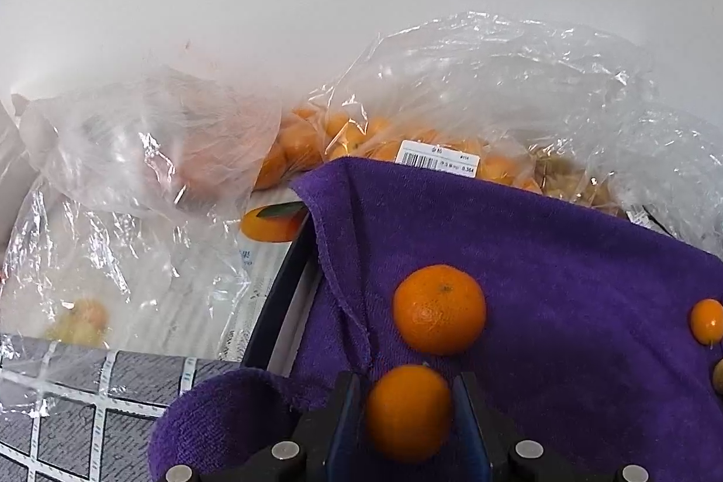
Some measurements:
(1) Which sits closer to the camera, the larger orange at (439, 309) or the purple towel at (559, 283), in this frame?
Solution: The larger orange is the nearer one.
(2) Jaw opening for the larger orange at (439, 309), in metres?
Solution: I'd say 0.041 metres.
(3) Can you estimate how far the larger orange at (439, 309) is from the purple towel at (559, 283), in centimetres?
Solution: Approximately 10.4 centimetres.
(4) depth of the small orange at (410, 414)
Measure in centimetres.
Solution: Approximately 11.1 centimetres.
